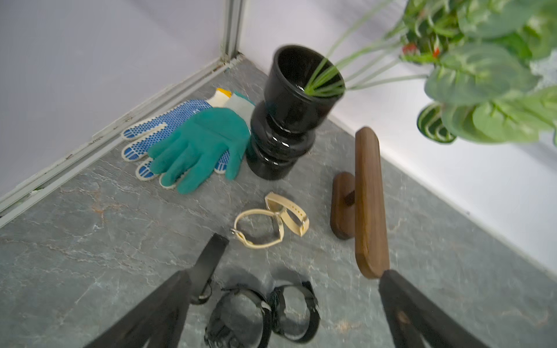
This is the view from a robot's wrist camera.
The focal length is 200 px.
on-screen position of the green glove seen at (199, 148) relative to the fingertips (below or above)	above
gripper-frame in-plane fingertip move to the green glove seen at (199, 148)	0.131 m left, then 0.023 m down
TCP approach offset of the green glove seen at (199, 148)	0.236 m
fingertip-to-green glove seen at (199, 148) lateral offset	0.131 m left
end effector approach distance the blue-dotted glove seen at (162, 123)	0.264 m
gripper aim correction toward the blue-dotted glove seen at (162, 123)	0.198 m left, then 0.008 m up
